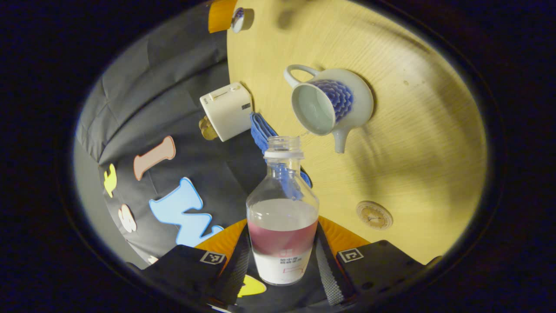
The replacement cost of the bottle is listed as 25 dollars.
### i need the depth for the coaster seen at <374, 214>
213 millimeters

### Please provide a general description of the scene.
A wide-angle view shows a clear bottle with pinkish contents between the jaws of a gripper. Behind it, a white and blue teapot-like vessel and a small round object rest on a light wood-grain surface. To the left, a dark fabric-like area holds colorful letter-shaped pieces and a small white box-like object.

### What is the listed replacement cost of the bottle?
25 dollars

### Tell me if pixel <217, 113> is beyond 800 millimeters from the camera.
no

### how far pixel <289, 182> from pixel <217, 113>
405 millimeters

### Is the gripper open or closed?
The gripper is partly open, with its jaws on either side of a bottle.

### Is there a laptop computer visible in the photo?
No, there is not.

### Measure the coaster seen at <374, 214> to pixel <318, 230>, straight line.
201 millimeters

